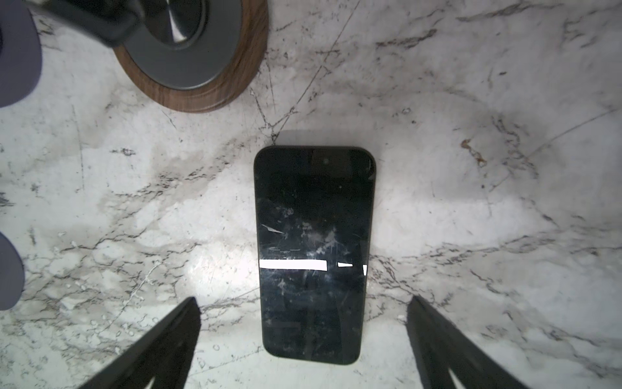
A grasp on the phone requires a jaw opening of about 69 mm.
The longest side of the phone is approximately 144 mm.
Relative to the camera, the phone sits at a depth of 127 mm.
